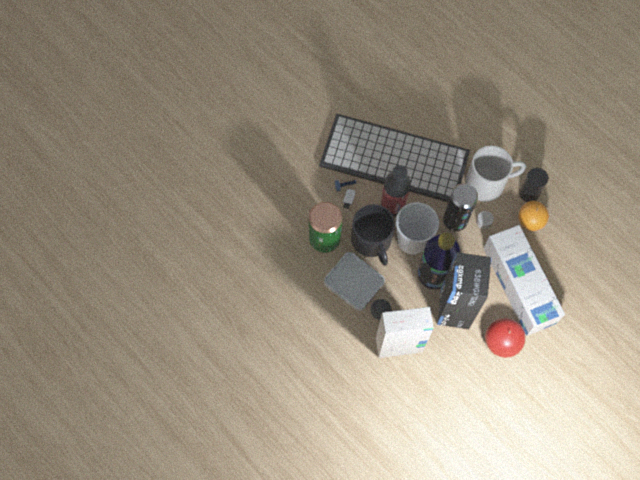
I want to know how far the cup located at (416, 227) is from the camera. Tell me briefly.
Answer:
Roughly 1.94m.
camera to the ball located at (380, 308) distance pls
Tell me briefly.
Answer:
Looks like 1.84m.
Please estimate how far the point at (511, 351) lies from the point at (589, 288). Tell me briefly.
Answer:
Around 0.24m, point to point.
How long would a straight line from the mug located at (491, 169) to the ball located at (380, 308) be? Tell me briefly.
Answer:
The distance is about 0.41m.
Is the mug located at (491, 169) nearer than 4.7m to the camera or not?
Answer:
yep
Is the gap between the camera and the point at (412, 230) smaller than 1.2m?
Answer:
nope
